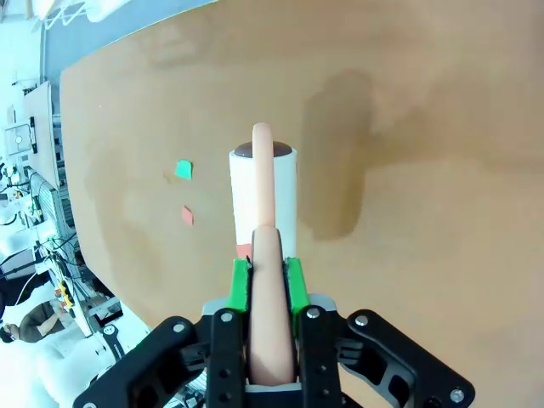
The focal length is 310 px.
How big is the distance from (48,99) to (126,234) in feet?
4.097

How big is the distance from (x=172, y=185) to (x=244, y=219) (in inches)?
9.78

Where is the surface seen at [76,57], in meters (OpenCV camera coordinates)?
(-1.951, -1.516, 2.324)

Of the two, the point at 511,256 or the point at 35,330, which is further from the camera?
the point at 35,330

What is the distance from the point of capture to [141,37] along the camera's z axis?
0.372 metres

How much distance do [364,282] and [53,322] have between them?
373.5 centimetres

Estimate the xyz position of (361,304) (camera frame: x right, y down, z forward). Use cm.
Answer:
(8.2, 8.7, 26.5)

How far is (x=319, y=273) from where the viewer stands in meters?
0.287

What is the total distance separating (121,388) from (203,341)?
33mm

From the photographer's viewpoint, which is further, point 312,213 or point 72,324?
point 72,324

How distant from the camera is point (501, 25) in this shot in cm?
13.6

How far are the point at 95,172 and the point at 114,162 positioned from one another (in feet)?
0.392

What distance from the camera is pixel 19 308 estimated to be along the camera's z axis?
241.8 cm

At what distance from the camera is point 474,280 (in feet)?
0.643

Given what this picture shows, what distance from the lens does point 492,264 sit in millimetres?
185

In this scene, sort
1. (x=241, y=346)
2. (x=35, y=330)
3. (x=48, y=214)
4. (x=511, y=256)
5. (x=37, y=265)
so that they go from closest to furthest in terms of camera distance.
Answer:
(x=241, y=346) → (x=511, y=256) → (x=48, y=214) → (x=37, y=265) → (x=35, y=330)

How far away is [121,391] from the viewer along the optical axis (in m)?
0.069

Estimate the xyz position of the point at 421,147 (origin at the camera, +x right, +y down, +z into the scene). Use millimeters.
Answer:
(107, -45, 201)

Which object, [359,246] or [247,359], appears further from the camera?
[359,246]

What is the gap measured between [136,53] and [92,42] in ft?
8.090

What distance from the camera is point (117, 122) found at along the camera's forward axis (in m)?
0.466

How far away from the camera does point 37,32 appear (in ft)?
9.540

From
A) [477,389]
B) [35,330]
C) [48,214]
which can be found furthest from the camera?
[35,330]
